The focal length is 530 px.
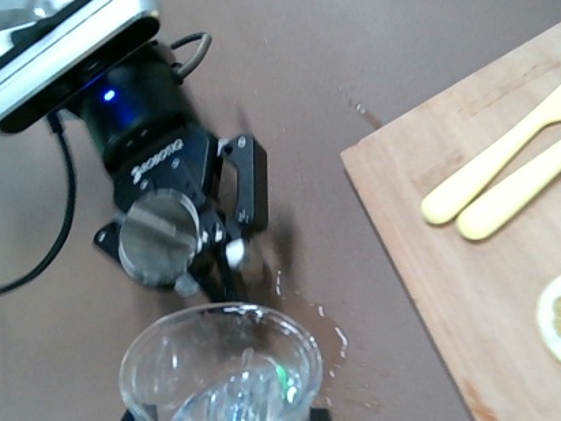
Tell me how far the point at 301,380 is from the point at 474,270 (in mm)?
203

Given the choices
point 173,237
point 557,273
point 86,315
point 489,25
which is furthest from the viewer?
point 86,315

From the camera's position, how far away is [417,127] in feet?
1.224

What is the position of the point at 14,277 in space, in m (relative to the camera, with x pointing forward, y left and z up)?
(0.518, 0.268, -0.067)

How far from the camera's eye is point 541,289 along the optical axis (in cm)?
29.6

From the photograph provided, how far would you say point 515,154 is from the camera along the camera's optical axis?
0.329 m

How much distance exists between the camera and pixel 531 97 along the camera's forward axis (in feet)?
1.131

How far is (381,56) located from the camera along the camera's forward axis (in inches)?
17.08

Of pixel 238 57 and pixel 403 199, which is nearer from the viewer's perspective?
pixel 403 199

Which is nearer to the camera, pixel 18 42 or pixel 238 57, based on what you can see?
pixel 18 42

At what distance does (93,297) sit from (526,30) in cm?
40.6

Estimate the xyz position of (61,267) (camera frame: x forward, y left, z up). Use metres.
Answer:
(0.494, 0.209, -0.055)

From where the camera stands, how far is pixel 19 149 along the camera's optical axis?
0.601 metres

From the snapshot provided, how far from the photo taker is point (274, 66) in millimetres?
481

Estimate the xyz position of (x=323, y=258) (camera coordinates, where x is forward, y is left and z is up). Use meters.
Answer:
(0.382, -0.031, -0.035)

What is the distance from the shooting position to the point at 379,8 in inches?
17.95

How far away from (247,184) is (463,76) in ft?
0.667

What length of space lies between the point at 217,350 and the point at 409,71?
0.323 m

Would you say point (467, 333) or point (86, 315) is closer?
point (467, 333)

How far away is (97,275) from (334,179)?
9.12 inches

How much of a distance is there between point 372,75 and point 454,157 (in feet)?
0.375

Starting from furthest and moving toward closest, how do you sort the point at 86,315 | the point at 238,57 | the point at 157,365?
the point at 238,57 → the point at 86,315 → the point at 157,365

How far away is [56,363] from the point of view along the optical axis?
449 mm
